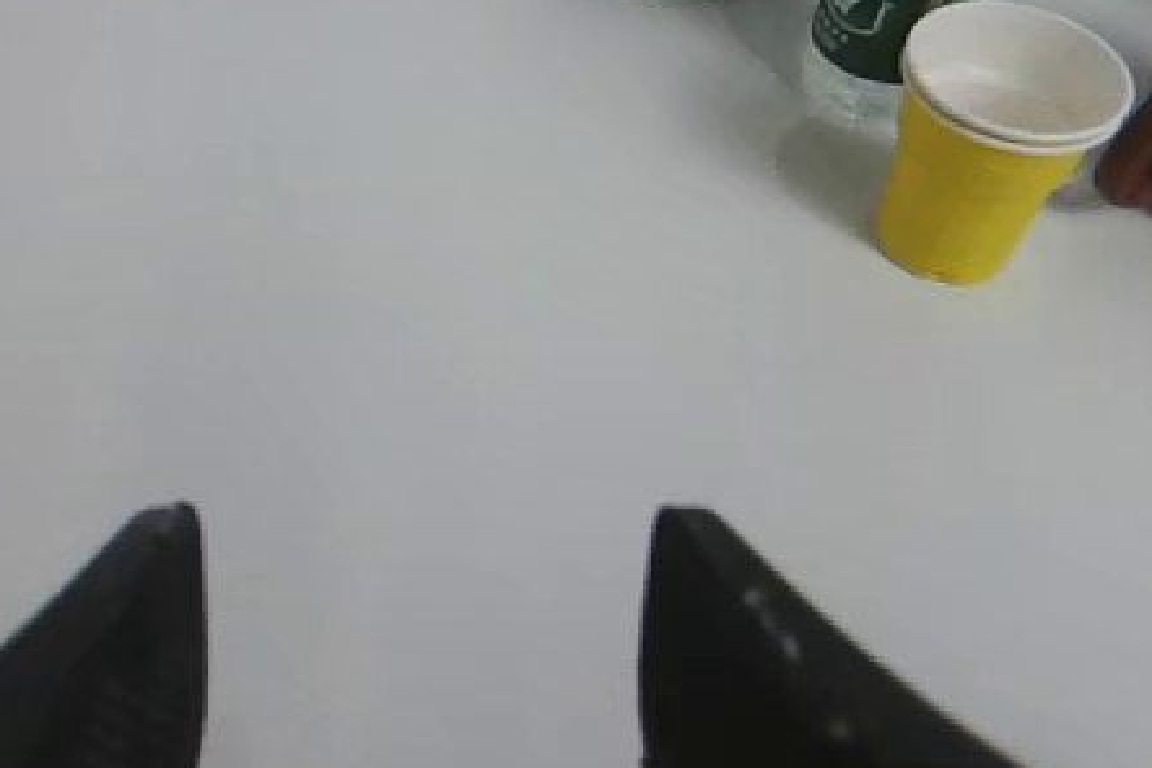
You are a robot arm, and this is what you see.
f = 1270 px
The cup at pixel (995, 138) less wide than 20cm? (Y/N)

Y

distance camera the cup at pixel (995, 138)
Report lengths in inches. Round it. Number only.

16

